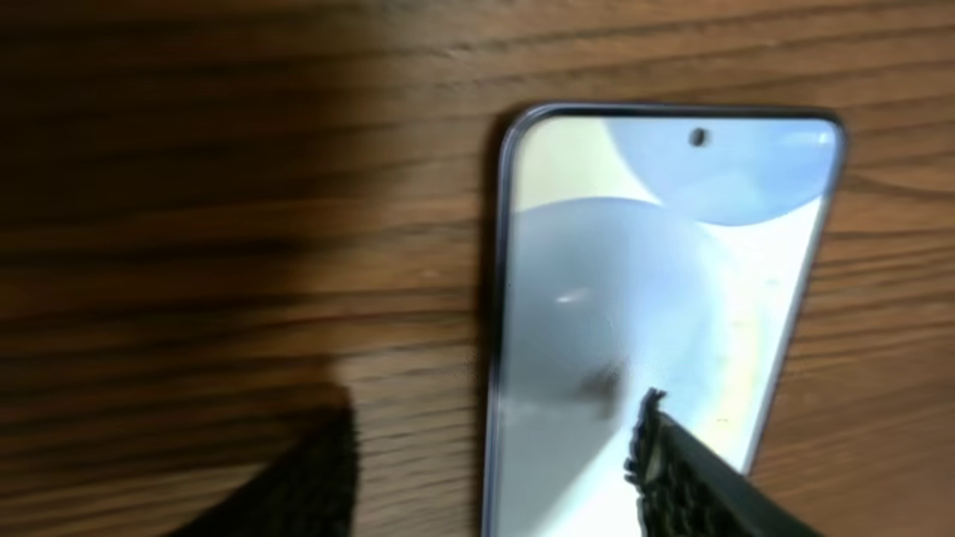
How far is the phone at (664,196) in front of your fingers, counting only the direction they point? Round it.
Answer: 2 cm.
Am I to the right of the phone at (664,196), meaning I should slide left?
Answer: Nope.
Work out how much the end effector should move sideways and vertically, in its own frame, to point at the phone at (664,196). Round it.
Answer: 4 cm right and 4 cm up.
